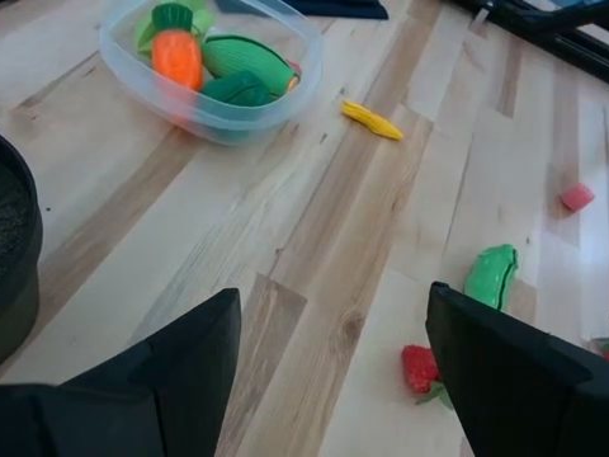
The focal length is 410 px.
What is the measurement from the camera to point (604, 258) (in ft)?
1.345

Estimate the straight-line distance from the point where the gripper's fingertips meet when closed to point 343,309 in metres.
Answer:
0.192

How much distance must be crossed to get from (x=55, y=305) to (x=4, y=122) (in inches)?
6.06

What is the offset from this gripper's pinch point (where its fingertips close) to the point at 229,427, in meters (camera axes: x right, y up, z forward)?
(-0.051, -0.095, 0.126)

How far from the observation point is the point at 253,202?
32.3 cm

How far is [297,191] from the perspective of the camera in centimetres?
34.3

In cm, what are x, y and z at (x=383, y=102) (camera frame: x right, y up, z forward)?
(8.4, 13.4, 44.1)

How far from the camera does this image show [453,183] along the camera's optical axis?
1.325ft

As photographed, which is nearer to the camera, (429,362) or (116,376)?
(116,376)

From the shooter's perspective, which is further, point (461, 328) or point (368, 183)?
point (368, 183)

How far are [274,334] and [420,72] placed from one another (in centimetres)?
37.1

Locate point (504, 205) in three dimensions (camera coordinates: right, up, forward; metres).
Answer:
(0.197, 0.023, 0.409)

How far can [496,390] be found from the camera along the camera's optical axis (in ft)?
0.247

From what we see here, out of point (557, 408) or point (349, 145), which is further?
point (349, 145)

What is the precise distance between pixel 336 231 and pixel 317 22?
29.1 centimetres

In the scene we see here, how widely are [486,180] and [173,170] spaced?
1.000 ft

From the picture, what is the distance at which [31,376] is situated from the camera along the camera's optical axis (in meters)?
0.219

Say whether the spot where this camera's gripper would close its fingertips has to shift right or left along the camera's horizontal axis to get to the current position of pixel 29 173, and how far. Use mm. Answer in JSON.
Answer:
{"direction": "left", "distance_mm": 128}

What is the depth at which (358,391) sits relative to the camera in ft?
0.882

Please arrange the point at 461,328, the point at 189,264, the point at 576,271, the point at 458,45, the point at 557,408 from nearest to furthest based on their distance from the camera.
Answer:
1. the point at 557,408
2. the point at 461,328
3. the point at 189,264
4. the point at 576,271
5. the point at 458,45

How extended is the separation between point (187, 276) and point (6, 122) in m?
0.180

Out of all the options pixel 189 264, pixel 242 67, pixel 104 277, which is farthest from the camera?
pixel 242 67

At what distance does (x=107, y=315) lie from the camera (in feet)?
0.811

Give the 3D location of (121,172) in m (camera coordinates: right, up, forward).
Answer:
(-0.137, 0.042, 0.303)

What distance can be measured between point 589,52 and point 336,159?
50.5 cm

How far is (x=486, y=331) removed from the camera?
0.256 feet

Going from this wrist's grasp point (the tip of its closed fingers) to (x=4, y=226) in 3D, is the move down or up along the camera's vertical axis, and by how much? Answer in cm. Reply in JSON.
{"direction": "up", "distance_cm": 2.1}
